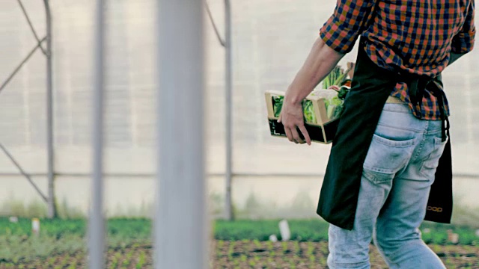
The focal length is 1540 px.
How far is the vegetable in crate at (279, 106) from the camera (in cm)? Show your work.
Endpoints: (279, 95), (275, 117)
Real size ≈ 8.8 cm
Size in the image = √((279 - 275)² + (117 - 95)²) = 22 px
Distance from the camera = focal length × real size / size in the image = 1540 × 8.8 / 22 = 616.0 cm
